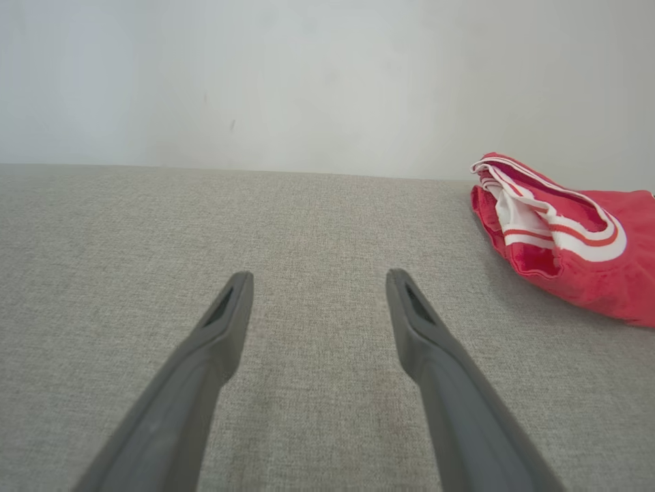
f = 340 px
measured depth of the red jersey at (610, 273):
169 mm.
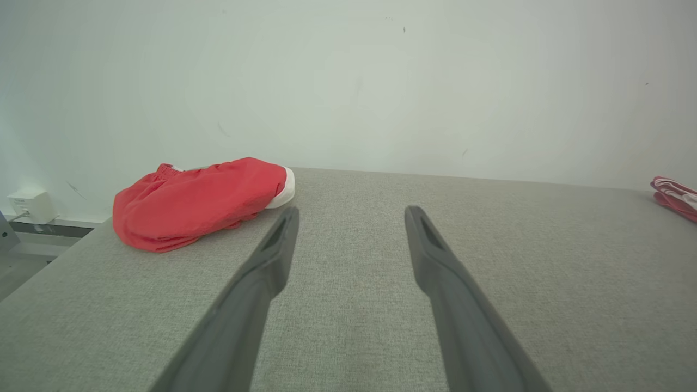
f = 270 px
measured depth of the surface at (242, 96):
591 mm.
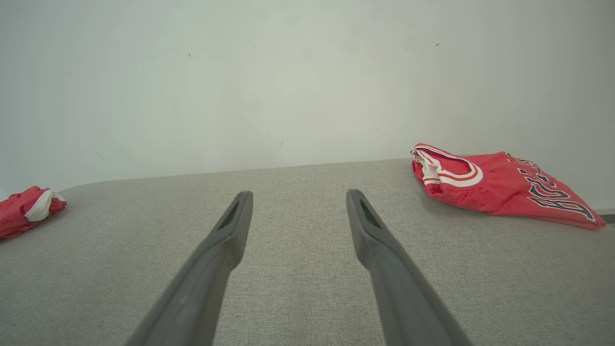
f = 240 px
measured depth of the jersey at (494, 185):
295 mm.
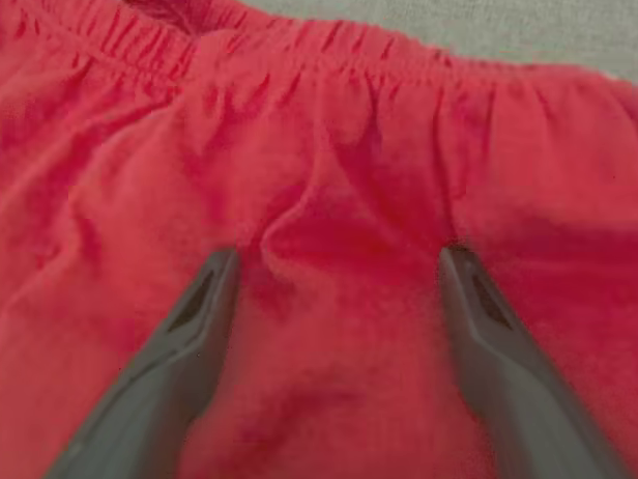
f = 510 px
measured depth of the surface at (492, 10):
159 mm.
